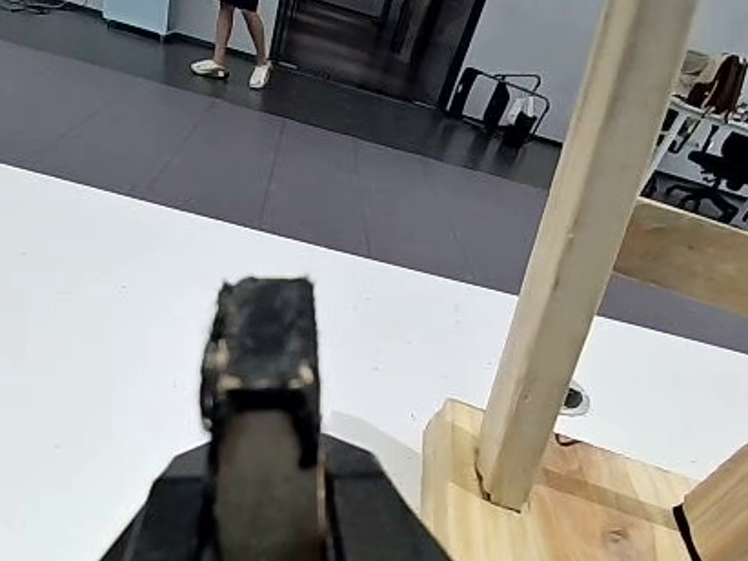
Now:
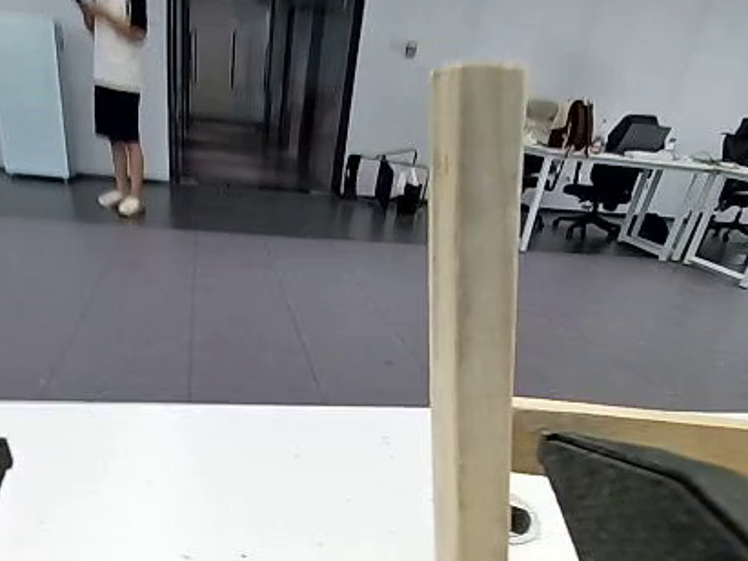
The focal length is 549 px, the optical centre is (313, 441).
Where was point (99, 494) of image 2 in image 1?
[176, 279]
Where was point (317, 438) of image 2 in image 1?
[387, 288]
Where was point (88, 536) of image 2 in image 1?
[163, 306]
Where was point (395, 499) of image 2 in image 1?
[452, 353]
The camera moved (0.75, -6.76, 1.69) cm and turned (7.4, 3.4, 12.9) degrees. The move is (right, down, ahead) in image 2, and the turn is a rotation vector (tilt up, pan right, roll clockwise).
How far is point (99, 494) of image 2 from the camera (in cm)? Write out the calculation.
In image 1: (176, 279)
Lens distortion: small
Without the rotation = (176, 279) rotated by (-7.4, -3.4, -12.9) degrees = (120, 388)
Parallax in y = 388 - 494 = -106 px
Pixels from centre = 388 - 441 = -53 px
Depth = (focal length * move down - pixels from centre * move ahead) / parallax = (549 * (-6.76) - (-53) * 1.69) / (-106) = (-3711.24 - (-89.57)) / (-106) = -3621.67 / (-106) = 34.2 cm
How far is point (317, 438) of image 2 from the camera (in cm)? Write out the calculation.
In image 1: (387, 288)
Lens distortion: small
Without the rotation = (387, 288) rotated by (-7.4, -3.4, -12.9) degrees = (326, 354)
Parallax in y = 354 - 438 = -84 px
Pixels from centre = 354 - 441 = -87 px
Depth = (focal length * move down - pixels from centre * move ahead) / parallax = (549 * (-6.76) - (-87) * 1.69) / (-84) = (-3711.24 - (-147.03)) / (-84) = -3564.21 / (-84) = 42.4 cm
